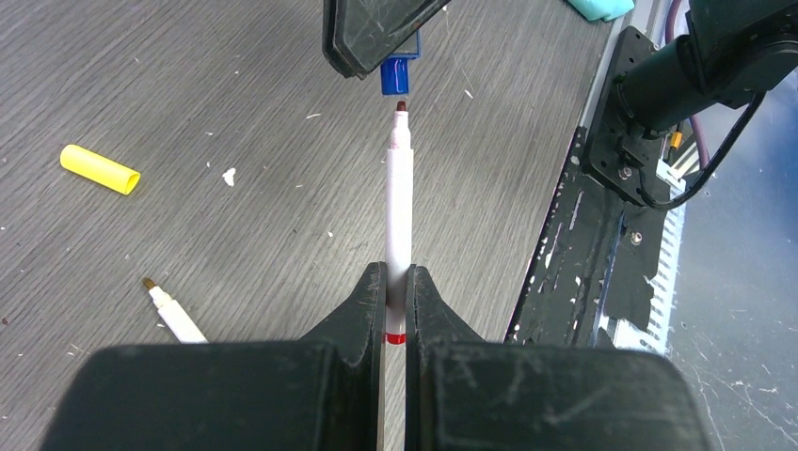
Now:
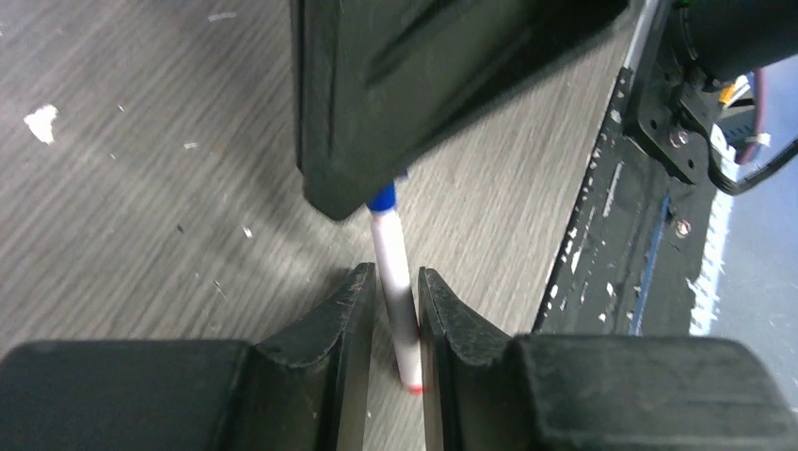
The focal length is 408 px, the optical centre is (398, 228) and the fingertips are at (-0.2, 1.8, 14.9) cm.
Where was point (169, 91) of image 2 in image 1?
[288, 157]
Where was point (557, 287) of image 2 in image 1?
[534, 277]
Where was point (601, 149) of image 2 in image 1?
[564, 183]
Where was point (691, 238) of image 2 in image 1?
[644, 245]
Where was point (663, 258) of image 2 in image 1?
[622, 260]
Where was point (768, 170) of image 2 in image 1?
[690, 192]
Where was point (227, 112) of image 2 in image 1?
[317, 167]
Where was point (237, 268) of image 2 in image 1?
[325, 253]
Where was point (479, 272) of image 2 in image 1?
[475, 263]
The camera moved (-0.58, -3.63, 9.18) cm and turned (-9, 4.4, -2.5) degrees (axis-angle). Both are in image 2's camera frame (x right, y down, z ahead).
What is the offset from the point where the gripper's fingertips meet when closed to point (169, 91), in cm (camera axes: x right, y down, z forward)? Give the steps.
Same point in image 1: (288, 157)
Lens distortion: small
Corrected for the turn = (288, 157) rotated by (9, -4.4, 2.5) degrees = (253, 80)
Parallax in x = 253 - 169 = 84 px
Pixels from centre = 253 - 398 = -145 px
Depth = (focal length × move right - pixels from centre × move ahead) / parallax = (408 × (-0.58) - (-145) × 9.18) / 84 = (-236.64 - (-1331.1)) / 84 = 1094.46 / 84 = 13.0 cm
Right of the camera = (x - centre x) × depth / focal length = (169 - 398) × 13.0 / 408 = -7.3 cm
Down from the camera = (y - centre y) × depth / focal length = (91 - 228) × 13.0 / 408 = -4.4 cm
From the fingertips = (right, down, depth) - fingertips = (-7.3, -4.4, 13.0) - (-0.2, 1.8, 14.9) = (-7.1, -6.2, -1.9) cm
Is that point where the fingertips would close? no
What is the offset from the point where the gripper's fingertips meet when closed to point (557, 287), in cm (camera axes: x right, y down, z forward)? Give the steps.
Same point in image 1: (534, 277)
Lens distortion: small
Corrected for the turn = (534, 277) rotated by (9, -4.4, 2.5) degrees = (498, 217)
Parallax in y = 217 - 287 = -70 px
Pixels from centre = 217 - 228 = -11 px
Depth = (focal length × move down - pixels from centre × move ahead) / parallax = (408 × (-3.63) - (-11) × 9.18) / (-70) = (-1481.04 - (-100.98)) / (-70) = -1380.06 / (-70) = 19.7 cm
Right of the camera = (x - centre x) × depth / focal length = (557 - 398) × 19.7 / 408 = 7.7 cm
Down from the camera = (y - centre y) × depth / focal length = (287 - 228) × 19.7 / 408 = 2.8 cm
From the fingertips = (right, down, depth) - fingertips = (7.7, 2.8, 19.7) - (-0.2, 1.8, 14.9) = (7.9, 1.0, 4.8) cm
Is that point where the fingertips would close? no
